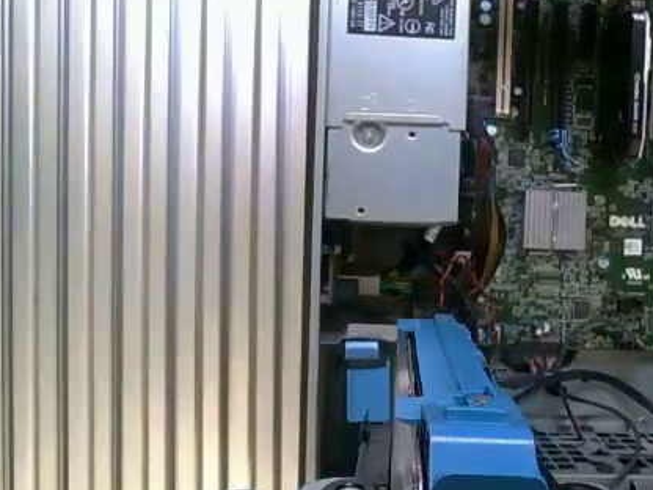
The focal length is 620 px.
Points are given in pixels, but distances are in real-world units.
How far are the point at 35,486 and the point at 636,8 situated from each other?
1.775 ft

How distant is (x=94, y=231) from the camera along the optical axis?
0.488 meters

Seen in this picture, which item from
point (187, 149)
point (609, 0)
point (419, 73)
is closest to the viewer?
point (419, 73)

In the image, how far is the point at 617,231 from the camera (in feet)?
1.410

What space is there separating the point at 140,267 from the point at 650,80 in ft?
1.226

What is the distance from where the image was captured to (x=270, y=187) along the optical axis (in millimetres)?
470

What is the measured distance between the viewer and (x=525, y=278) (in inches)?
17.16

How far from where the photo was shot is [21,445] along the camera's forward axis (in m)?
0.488

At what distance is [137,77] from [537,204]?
307 mm

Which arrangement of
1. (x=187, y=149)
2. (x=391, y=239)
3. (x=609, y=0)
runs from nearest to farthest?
(x=391, y=239)
(x=609, y=0)
(x=187, y=149)

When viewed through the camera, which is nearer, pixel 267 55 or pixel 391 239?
pixel 391 239

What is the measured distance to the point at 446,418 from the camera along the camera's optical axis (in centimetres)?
10.9

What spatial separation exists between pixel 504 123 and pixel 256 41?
0.191m

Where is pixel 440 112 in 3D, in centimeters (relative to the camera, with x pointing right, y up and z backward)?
(5.4, 6.3, -29.3)

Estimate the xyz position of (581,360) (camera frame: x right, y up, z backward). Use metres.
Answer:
(0.189, -0.086, -0.441)

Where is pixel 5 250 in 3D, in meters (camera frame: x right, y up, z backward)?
(-0.242, -0.005, -0.498)

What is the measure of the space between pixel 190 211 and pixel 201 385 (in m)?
0.132

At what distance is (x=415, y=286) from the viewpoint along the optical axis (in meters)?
0.372

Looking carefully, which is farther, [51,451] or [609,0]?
[51,451]

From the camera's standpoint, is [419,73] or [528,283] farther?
[528,283]

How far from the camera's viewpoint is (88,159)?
0.489m

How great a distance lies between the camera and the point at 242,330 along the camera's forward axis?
472 mm

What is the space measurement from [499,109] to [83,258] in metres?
0.326
